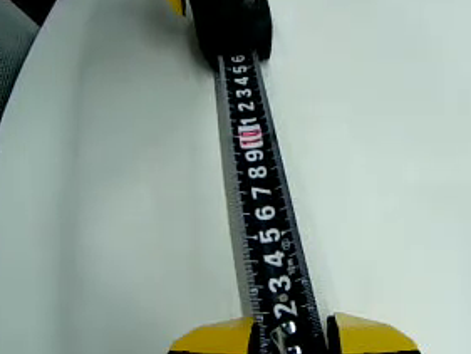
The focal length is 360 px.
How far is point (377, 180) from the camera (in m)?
0.16
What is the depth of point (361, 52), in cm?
21.6
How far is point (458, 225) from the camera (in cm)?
14.7
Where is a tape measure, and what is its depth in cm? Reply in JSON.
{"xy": [282, 306], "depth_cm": 12.3}
